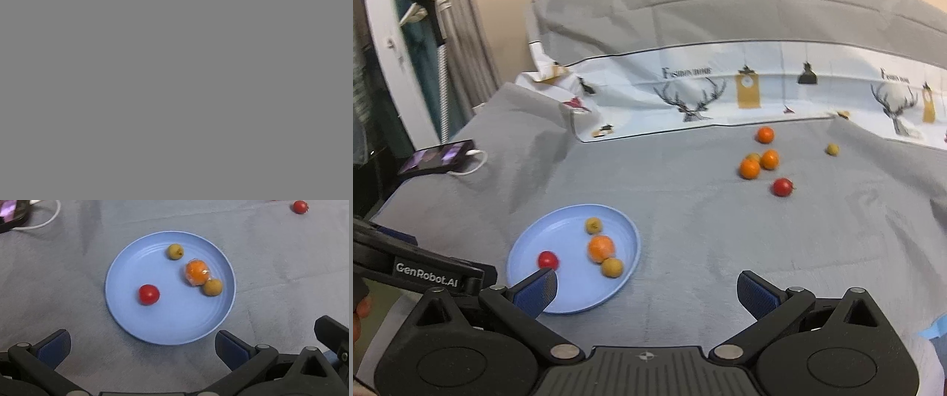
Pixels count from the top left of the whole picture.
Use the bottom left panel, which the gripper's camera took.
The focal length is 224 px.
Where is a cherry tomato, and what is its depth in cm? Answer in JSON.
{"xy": [148, 294], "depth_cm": 32.6}
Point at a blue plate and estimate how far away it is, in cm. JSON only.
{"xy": [121, 317], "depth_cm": 31.8}
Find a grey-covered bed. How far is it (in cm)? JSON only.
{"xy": [31, 287], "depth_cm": 25.2}
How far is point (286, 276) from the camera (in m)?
0.33
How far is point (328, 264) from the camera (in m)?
0.33
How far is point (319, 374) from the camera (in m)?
0.07
